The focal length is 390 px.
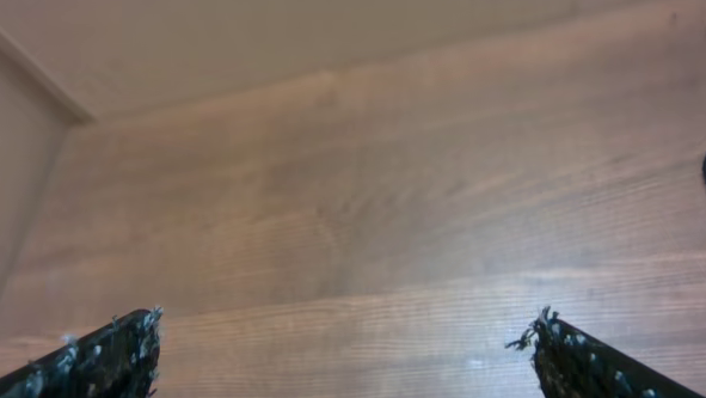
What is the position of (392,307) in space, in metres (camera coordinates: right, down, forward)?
(0.043, 0.118, 0.423)

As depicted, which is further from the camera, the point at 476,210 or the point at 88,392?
the point at 476,210

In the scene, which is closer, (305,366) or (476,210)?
(305,366)

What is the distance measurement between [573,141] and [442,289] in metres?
0.253

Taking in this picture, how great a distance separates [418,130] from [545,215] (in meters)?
0.198

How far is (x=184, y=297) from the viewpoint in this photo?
486mm

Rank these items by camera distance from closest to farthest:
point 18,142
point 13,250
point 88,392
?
point 88,392 → point 13,250 → point 18,142

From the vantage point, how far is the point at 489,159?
49.2 centimetres

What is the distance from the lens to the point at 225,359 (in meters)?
0.434

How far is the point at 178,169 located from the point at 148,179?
0.168 feet

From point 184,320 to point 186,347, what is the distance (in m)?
0.033

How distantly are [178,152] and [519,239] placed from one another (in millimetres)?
520

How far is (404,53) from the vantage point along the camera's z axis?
61.1 centimetres

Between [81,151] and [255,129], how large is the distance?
0.335 meters

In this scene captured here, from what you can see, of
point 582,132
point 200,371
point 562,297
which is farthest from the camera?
point 582,132

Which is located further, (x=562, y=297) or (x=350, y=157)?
(x=350, y=157)

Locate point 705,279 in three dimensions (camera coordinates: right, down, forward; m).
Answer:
(0.341, 0.077, 0.371)

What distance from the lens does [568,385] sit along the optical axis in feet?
0.273

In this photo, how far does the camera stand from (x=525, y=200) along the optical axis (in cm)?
45.4

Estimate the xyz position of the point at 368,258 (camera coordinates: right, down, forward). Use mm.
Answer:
(18, 70, 459)

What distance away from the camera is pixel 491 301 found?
1.324 feet

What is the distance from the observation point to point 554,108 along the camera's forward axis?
1.675ft

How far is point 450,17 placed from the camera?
563mm
